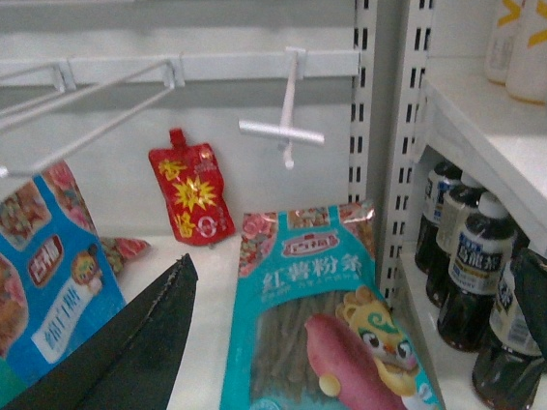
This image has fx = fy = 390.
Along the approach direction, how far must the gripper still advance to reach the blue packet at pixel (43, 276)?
The approach-axis offset between the TCP and the blue packet at pixel (43, 276) is 6 inches.

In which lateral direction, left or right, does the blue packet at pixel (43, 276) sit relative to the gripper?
With respect to the fingers, the blue packet at pixel (43, 276) is located on the left.

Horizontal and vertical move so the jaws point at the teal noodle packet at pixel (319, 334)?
The alignment correction needed for the teal noodle packet at pixel (319, 334) in the end effector's frame is 0 inches left and 10 inches down.

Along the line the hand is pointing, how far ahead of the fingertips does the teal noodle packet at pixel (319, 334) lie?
Along the tool axis, the teal noodle packet at pixel (319, 334) sits beyond the tool tip by 7 inches.

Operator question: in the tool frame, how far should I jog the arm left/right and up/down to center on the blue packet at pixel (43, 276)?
To center the blue packet at pixel (43, 276) on the tool axis, the gripper moves 9 inches left and 6 inches down.

